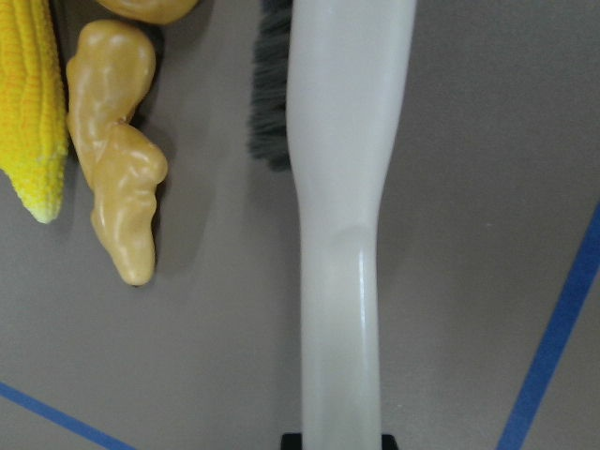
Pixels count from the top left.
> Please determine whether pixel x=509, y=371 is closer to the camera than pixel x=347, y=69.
no
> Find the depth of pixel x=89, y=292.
10.5 inches
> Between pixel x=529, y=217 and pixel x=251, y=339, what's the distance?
6.0 inches
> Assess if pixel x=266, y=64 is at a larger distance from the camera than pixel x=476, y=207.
no
